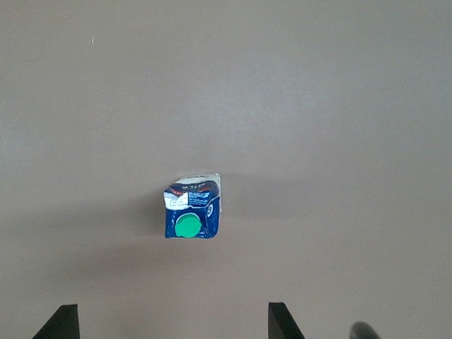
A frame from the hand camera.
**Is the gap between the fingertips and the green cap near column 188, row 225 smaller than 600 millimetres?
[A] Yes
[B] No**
[A] Yes

